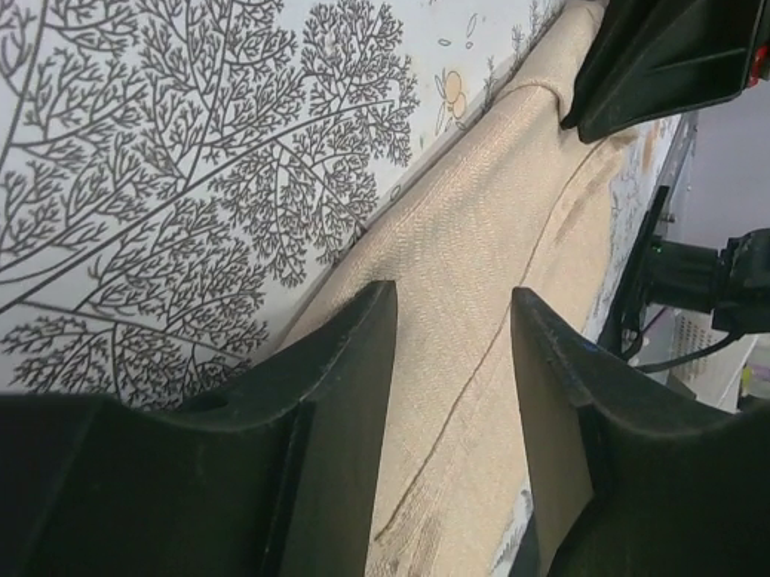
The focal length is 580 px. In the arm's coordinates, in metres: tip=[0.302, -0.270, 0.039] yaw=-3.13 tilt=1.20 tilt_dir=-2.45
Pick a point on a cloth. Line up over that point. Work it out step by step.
Cloth: at (508, 212)
Where the gripper would land: (385, 284)
Gap right in the picture ~ 0.068 m
Gap up in the picture ~ 0.007 m
Picture right, in the arm's axes = (cos(yaw), sin(yaw)) = (cos(-3.13), sin(-3.13)) = (-1.000, -0.012)
Picture up, in the arm's axes = (-sin(yaw), cos(yaw)) = (0.012, -1.000)
Move = gap right * picture right + gap up * picture up = 0.068 * (-1.000, -0.012) + 0.007 * (0.012, -1.000) = (-0.068, -0.008) m
Goal = tip + move = (0.302, -0.270) + (-0.068, -0.008) = (0.234, -0.278) m
Length of the move = sqrt((-0.068)**2 + (-0.008)**2) = 0.068 m
Lined up before moving (within 0.02 m)? 0.068 >= 0.02, so no
